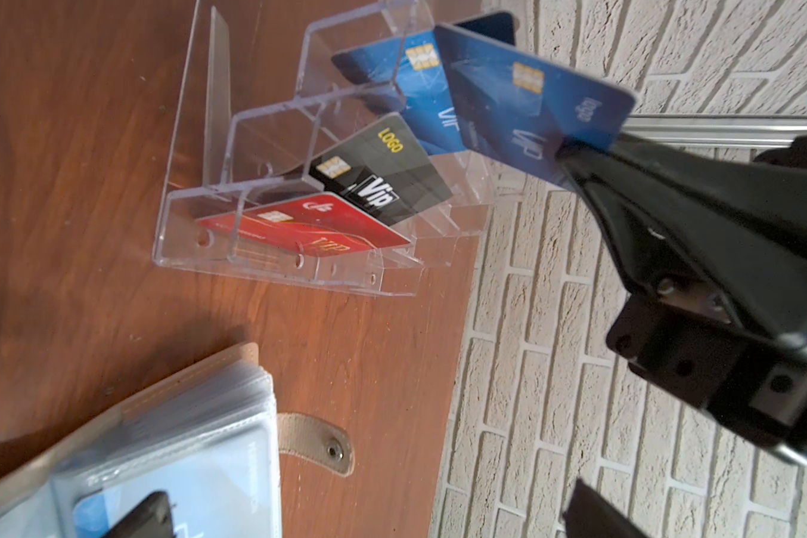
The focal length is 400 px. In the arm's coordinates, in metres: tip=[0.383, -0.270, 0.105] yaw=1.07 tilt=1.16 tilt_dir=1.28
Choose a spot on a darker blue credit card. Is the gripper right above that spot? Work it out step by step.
Darker blue credit card: pixel (536, 102)
Where the gripper would land: (176, 428)
Gap right in the picture ≈ 0.079 m
Gap up in the picture ≈ 0.090 m
Picture right, in the arm's axes = (cos(yaw), sin(yaw)) = (cos(1.07), sin(1.07)) = (0.480, 0.877)
Picture up, in the arm's axes = (-sin(yaw), cos(yaw)) = (-0.877, 0.480)
Move = gap right × picture right + gap up × picture up = 0.079 × (0.480, 0.877) + 0.090 × (-0.877, 0.480) = (-0.041, 0.112) m
Target = tip + move = (0.383, -0.270) + (-0.041, 0.112) = (0.342, -0.158) m
Distance to move = √((-0.041)² + 0.112²) = 0.119 m
Lined up (within 0.02 m)? 0.119 ≥ 0.02, so no
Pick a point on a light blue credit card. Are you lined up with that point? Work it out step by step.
Light blue credit card: pixel (212, 519)
Where the gripper would land: (176, 428)
Gap right in the picture ≈ 0.003 m
Gap up in the picture ≈ -0.031 m
Picture right, in the arm's axes = (cos(yaw), sin(yaw)) = (cos(1.07), sin(1.07)) = (0.480, 0.877)
Picture up, in the arm's axes = (-sin(yaw), cos(yaw)) = (-0.877, 0.480)
Move = gap right × picture right + gap up × picture up = 0.003 × (0.480, 0.877) + (-0.031) × (-0.877, 0.480) = (0.029, -0.012) m
Target = tip + move = (0.383, -0.270) + (0.029, -0.012) = (0.412, -0.282) m
Distance to move = √(0.029² + (-0.012)²) = 0.031 m
Lined up (within 0.02 m)? 0.031 ≥ 0.02, so no
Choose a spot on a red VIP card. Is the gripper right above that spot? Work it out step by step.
Red VIP card: pixel (306, 220)
Where the gripper would land: (176, 428)
Gap right in the picture ≈ 0.055 m
Gap up in the picture ≈ 0.052 m
Picture right, in the arm's axes = (cos(yaw), sin(yaw)) = (cos(1.07), sin(1.07)) = (0.480, 0.877)
Picture up, in the arm's axes = (-sin(yaw), cos(yaw)) = (-0.877, 0.480)
Move = gap right × picture right + gap up × picture up = 0.055 × (0.480, 0.877) + 0.052 × (-0.877, 0.480) = (-0.019, 0.073) m
Target = tip + move = (0.383, -0.270) + (-0.019, 0.073) = (0.364, -0.197) m
Distance to move = √((-0.019)² + 0.073²) = 0.075 m
Lined up (within 0.02 m)? 0.075 ≥ 0.02, so no
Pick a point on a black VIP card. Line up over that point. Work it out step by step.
Black VIP card: pixel (386, 176)
Where the gripper would land: (176, 428)
Gap right in the picture ≈ 0.070 m
Gap up in the picture ≈ 0.067 m
Picture right, in the arm's axes = (cos(yaw), sin(yaw)) = (cos(1.07), sin(1.07)) = (0.480, 0.877)
Picture up, in the arm's axes = (-sin(yaw), cos(yaw)) = (-0.877, 0.480)
Move = gap right × picture right + gap up × picture up = 0.070 × (0.480, 0.877) + 0.067 × (-0.877, 0.480) = (-0.025, 0.094) m
Target = tip + move = (0.383, -0.270) + (-0.025, 0.094) = (0.358, -0.176) m
Distance to move = √((-0.025)² + 0.094²) = 0.097 m
Lined up already (within 0.02 m)? 0.097 ≥ 0.02, so no
